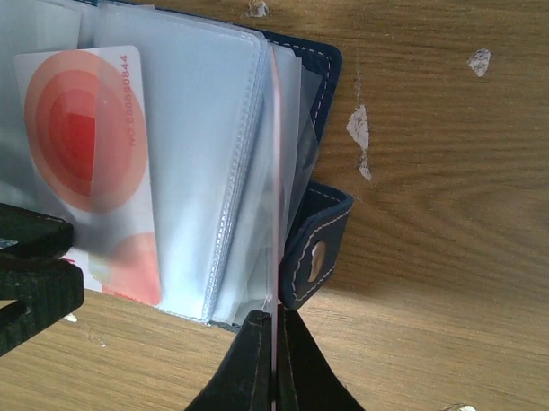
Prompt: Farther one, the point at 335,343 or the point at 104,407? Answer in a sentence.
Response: Comparing the point at 104,407 and the point at 335,343, the more distant object is the point at 104,407.

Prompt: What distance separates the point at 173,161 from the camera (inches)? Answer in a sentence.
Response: Relative to the camera, the point at 173,161 sits at a depth of 4.3 inches.

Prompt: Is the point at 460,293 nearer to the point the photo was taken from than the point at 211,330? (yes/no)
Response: Yes

